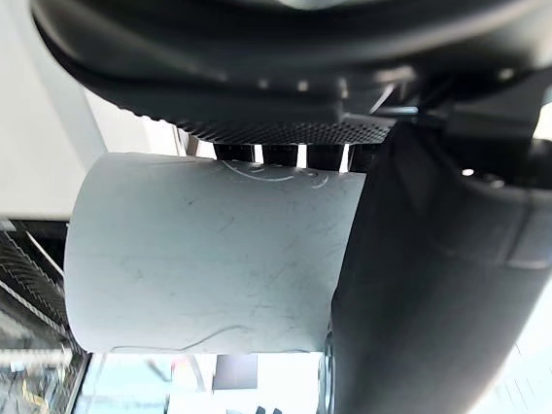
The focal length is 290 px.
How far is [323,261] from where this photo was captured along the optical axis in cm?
8.1

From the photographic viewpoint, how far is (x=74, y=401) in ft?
2.135

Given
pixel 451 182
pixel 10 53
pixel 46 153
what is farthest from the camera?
pixel 46 153

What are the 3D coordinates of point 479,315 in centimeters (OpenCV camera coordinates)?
(3.2, 1.7, 4.2)

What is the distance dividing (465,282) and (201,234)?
65 millimetres

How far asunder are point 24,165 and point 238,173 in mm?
340

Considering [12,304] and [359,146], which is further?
[12,304]

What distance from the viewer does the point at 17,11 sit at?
0.695 ft

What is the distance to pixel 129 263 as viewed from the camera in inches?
3.25

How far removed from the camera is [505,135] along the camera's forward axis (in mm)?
43

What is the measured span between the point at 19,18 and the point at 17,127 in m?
0.108

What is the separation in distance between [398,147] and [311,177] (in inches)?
1.80

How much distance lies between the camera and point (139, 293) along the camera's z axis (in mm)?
84

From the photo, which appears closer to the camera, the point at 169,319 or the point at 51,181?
the point at 169,319

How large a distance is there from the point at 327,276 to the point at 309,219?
1.7cm

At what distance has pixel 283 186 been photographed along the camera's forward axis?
89 mm

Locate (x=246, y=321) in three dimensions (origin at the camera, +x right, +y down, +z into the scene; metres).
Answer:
(-0.008, 0.033, 0.083)

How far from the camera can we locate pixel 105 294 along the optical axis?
0.084 meters

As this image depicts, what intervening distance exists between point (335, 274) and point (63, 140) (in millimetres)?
318

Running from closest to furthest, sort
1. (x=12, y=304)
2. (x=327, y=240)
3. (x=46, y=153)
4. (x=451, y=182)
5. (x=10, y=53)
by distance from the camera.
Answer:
(x=451, y=182) < (x=327, y=240) < (x=10, y=53) < (x=46, y=153) < (x=12, y=304)

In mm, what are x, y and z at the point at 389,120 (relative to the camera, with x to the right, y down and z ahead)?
(22, -16, 54)

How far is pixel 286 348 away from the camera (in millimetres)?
84

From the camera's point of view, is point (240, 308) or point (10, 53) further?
point (10, 53)
